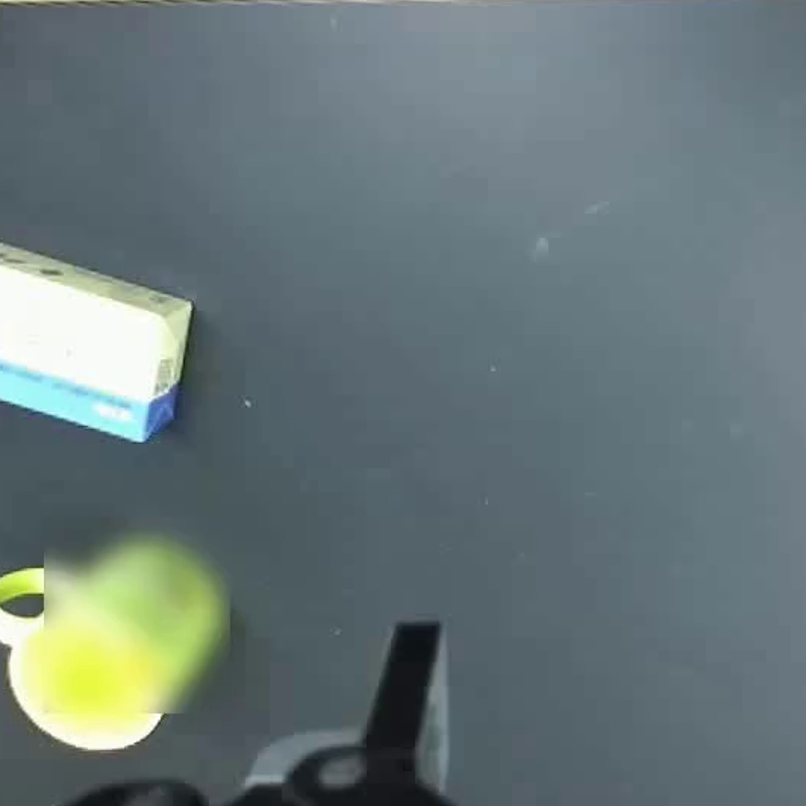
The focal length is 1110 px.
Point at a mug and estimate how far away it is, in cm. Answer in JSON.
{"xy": [115, 647], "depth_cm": 60.0}
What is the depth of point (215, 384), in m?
0.64
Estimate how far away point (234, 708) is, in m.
0.72
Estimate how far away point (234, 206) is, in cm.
60.0
